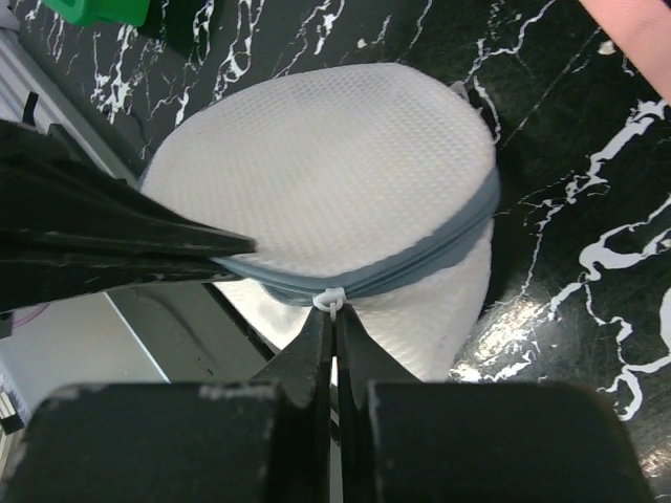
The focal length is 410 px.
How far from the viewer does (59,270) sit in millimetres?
108

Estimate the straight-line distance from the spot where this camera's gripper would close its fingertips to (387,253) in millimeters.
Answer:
30

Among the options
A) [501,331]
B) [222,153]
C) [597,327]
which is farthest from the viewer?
[501,331]

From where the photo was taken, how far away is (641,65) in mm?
186

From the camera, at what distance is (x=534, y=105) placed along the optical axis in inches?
8.39

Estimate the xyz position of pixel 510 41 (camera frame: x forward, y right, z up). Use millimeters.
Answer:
(215, 90, 114)

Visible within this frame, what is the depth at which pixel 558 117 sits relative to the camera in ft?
0.683

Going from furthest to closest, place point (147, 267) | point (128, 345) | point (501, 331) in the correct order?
point (128, 345) > point (501, 331) > point (147, 267)

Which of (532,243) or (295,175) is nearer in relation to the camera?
(295,175)

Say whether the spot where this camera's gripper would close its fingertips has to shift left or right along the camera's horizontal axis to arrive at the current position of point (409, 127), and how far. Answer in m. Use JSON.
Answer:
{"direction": "right", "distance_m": 0.032}

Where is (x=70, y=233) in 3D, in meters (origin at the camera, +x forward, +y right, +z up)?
(0.108, -0.071, 0.006)

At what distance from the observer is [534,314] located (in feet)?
0.746

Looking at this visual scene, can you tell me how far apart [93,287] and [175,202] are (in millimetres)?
59

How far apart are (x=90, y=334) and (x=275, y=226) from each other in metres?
0.456

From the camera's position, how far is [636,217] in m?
0.196

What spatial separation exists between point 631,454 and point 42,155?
0.443ft

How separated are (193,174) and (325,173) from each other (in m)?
0.056

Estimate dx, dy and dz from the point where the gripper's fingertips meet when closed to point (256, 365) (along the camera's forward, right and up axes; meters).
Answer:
(0.200, -0.069, -0.074)

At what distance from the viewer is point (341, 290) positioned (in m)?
0.132

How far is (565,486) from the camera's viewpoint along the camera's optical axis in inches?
1.14

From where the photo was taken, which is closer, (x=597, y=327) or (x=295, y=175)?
(x=295, y=175)

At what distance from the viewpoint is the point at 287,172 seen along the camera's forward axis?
169 millimetres

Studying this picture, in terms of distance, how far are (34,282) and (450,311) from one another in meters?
0.140

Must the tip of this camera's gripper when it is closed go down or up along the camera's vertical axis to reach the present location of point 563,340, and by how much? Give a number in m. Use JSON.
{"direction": "down", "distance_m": 0.026}

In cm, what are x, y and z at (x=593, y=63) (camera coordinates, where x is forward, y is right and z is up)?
(19.7, 12.3, 9.4)

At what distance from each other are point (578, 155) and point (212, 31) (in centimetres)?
28.4
